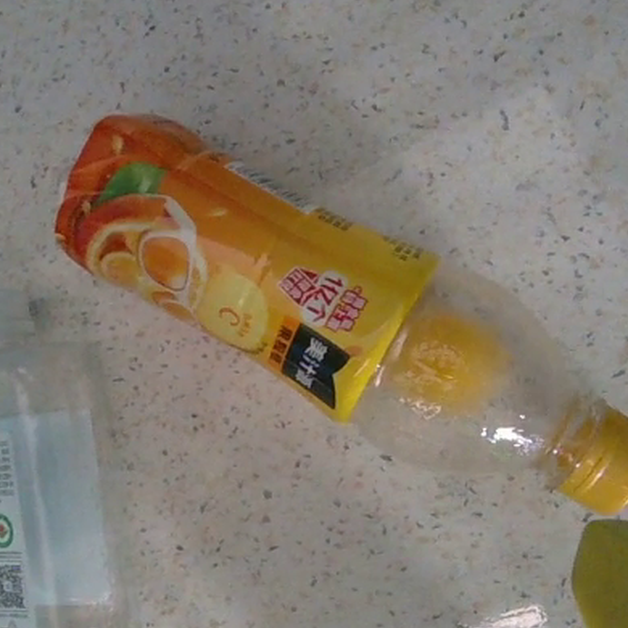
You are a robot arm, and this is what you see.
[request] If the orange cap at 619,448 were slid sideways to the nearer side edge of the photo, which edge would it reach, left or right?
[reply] right
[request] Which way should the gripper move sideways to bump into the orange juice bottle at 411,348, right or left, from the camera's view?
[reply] right
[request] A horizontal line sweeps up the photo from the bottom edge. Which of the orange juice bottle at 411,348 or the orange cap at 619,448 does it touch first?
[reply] the orange cap
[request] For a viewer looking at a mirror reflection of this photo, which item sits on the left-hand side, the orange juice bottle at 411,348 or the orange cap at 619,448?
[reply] the orange cap
